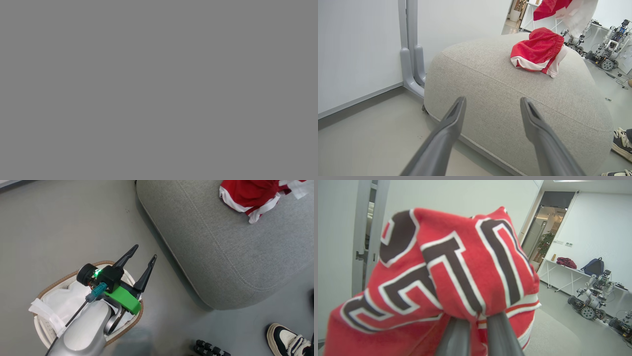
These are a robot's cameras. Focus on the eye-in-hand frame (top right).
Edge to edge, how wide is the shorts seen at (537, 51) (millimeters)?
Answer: The shorts seen at (537, 51): about 124 mm.
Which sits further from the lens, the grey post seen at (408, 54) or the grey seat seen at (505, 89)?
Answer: The grey post is deeper.
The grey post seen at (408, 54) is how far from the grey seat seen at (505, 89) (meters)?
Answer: Around 0.481 m.
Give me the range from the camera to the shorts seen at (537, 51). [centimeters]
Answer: The depth is 34.8 cm.
